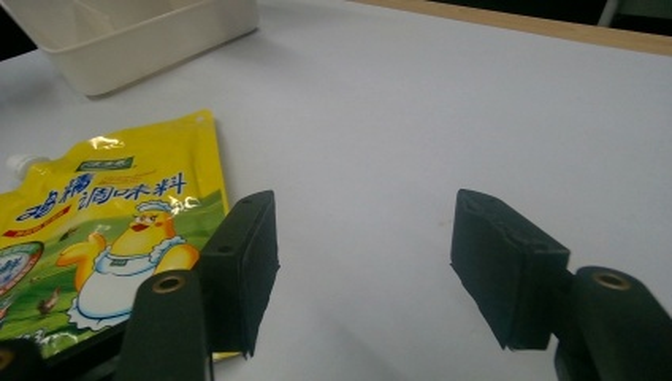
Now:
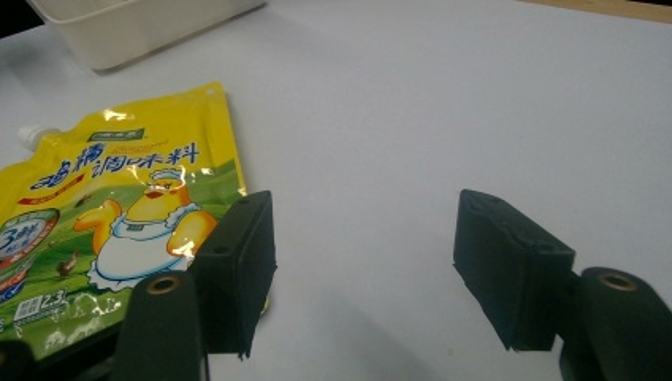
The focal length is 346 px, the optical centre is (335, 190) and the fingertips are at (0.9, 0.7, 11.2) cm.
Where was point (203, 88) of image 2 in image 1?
[193, 115]
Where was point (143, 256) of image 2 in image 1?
[125, 292]
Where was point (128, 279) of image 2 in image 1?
[109, 317]
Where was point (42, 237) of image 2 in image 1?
[24, 272]
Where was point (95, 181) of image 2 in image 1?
[81, 214]
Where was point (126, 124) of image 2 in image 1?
[115, 153]
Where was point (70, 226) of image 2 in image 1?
[53, 261]
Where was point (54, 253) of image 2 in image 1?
[36, 290]
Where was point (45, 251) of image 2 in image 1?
[26, 288]
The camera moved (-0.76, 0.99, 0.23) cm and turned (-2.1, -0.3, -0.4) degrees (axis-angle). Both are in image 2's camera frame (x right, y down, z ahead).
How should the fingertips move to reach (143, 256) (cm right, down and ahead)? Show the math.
Match in image 1: (125, 292)
Lens distortion: small
With the camera's turn undone = (125, 292) rotated by (2.1, 0.3, 0.4) degrees = (129, 277)
Disparity in y = 277 - 256 = 21 px
Pixels from centre = 277 - 190 = 87 px
Depth = (focal length * move down - pixels from centre * move ahead) / disparity = (346 * 0.99 - 87 * 0.23) / 21 = (342.54 - 20.01) / 21 = 322.53 / 21 = 15.4 cm
Right of the camera = (x - centre x) * depth / focal length = (143 - 335) * 15.4 / 346 = -8.5 cm
Down from the camera = (y - centre y) * depth / focal length = (256 - 190) * 15.4 / 346 = 2.9 cm
Offset = (right, down, depth) - fingertips = (-8.5, 2.9, 15.4) - (0.9, 0.7, 11.2) = (-9.4, 2.2, 4.2) cm
Would the fingertips close on that exact spot? no
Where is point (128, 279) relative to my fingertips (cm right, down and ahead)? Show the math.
Match in image 1: (109, 317)
Lens distortion: small
With the camera's turn undone = (109, 317) rotated by (2.1, 0.3, 0.4) degrees = (114, 301)
Disparity in y = 301 - 279 = 22 px
Pixels from centre = 301 - 190 = 111 px
Depth = (focal length * move down - pixels from centre * move ahead) / disparity = (346 * 0.99 - 111 * 0.23) / 22 = (342.54 - 25.53) / 22 = 317.01 / 22 = 14.4 cm
Right of the camera = (x - centre x) * depth / focal length = (128 - 335) * 14.4 / 346 = -8.6 cm
Down from the camera = (y - centre y) * depth / focal length = (279 - 190) * 14.4 / 346 = 3.7 cm
Offset = (right, down, depth) - fingertips = (-8.6, 3.7, 14.4) - (0.9, 0.7, 11.2) = (-9.5, 3.0, 3.2) cm
Would the fingertips close on that exact spot? no
